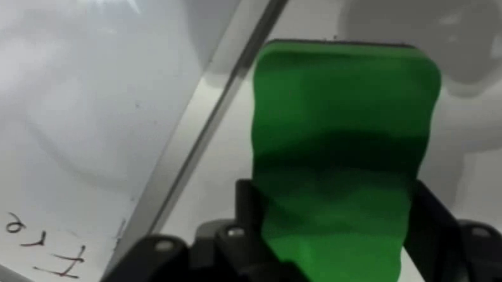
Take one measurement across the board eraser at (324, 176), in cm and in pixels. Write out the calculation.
Physical size ≈ 5.2 cm
Opposite edges: (252, 172), (415, 181)
Apparent size = sqrt((415 - 252)^2 + (181 - 172)^2) = 163 px
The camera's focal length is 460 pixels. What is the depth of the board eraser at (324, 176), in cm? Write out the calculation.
Depth = focal length * physical size / apparent size = 460 * 5.2 / 163 = 14.7 cm
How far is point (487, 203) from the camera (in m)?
0.223
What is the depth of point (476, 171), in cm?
21.6
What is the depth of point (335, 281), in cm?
16.4
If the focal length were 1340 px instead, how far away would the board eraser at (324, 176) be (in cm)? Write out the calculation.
Depth = focal length * physical size / apparent size = 1340 * 5.2 / 163 = 42.7 cm
